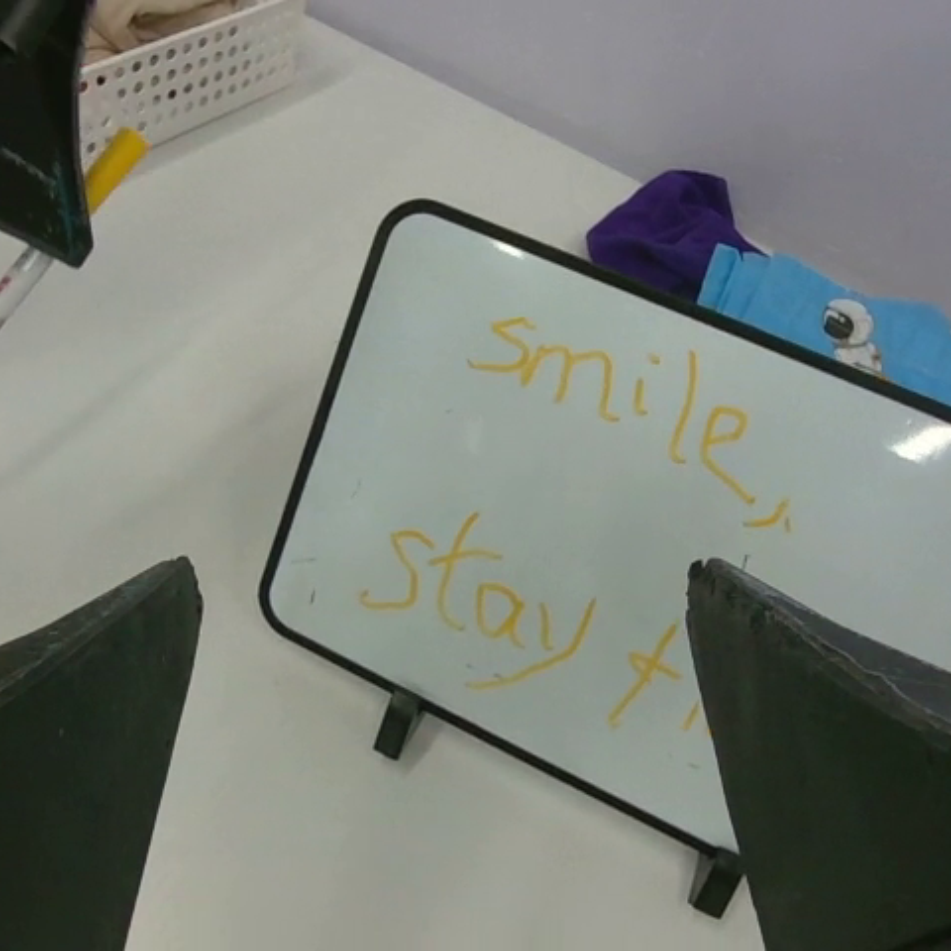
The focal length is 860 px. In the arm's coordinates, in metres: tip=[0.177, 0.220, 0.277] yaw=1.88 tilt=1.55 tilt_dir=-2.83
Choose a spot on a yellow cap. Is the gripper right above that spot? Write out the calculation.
Yellow cap: pixel (117, 157)
Where the gripper would land: (351, 909)
Gap right in the picture ≈ -0.119 m
Gap up in the picture ≈ 0.223 m
Picture right, in the arm's axes = (cos(yaw), sin(yaw)) = (cos(1.88), sin(1.88)) = (-0.304, 0.953)
Picture up, in the arm's axes = (-sin(yaw), cos(yaw)) = (-0.953, -0.304)
Move = gap right × picture right + gap up × picture up = -0.119 × (-0.304, 0.953) + 0.223 × (-0.953, -0.304) = (-0.176, -0.181) m
Goal = tip + move = (0.177, 0.220) + (-0.176, -0.181) = (0.001, 0.039) m
Distance to move = √((-0.176)² + (-0.181)²) = 0.252 m
Lined up (within 0.02 m)? 0.252 ≥ 0.02, so no
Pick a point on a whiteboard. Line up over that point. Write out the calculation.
Whiteboard: pixel (573, 436)
Where the gripper would land: (351, 909)
Gap right in the picture ≈ 0.071 m
Gap up in the picture ≈ 0.150 m
Picture right, in the arm's axes = (cos(yaw), sin(yaw)) = (cos(1.88), sin(1.88)) = (-0.304, 0.953)
Picture up, in the arm's axes = (-sin(yaw), cos(yaw)) = (-0.953, -0.304)
Move = gap right × picture right + gap up × picture up = 0.071 × (-0.304, 0.953) + 0.150 × (-0.953, -0.304) = (-0.165, 0.022) m
Goal = tip + move = (0.177, 0.220) + (-0.165, 0.022) = (0.012, 0.242) m
Distance to move = √((-0.165)² + 0.022²) = 0.166 m
Lined up to begin with (within 0.02 m)? 0.166 ≥ 0.02, so no
